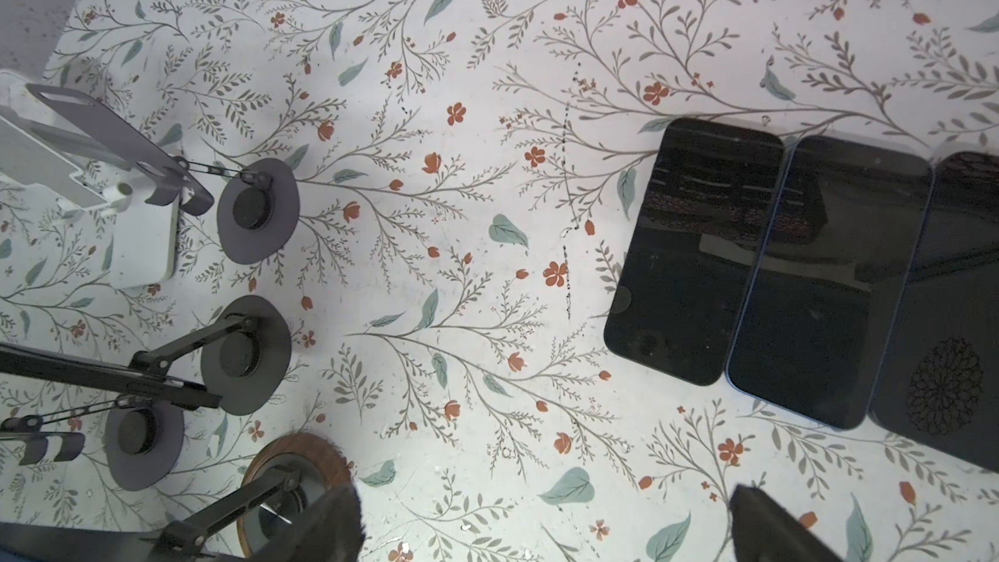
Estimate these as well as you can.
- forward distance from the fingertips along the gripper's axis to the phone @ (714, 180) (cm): 18.5
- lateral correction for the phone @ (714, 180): right
